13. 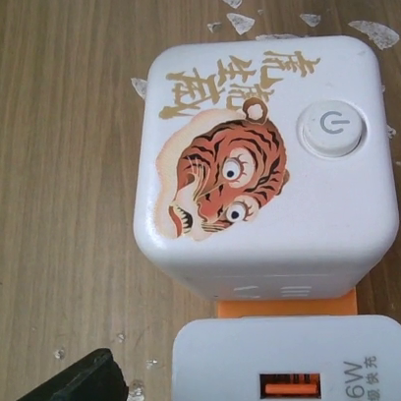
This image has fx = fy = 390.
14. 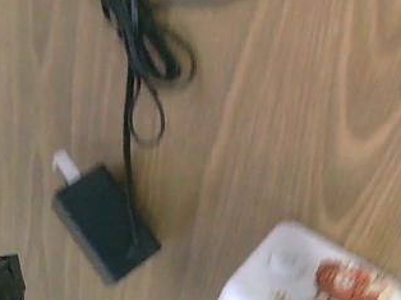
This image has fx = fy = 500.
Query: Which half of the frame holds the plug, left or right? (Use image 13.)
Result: Right
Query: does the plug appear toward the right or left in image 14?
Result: Left
